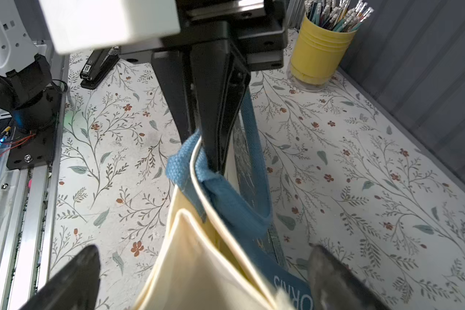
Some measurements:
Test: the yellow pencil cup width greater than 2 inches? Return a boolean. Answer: true
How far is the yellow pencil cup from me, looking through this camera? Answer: 20.8 inches
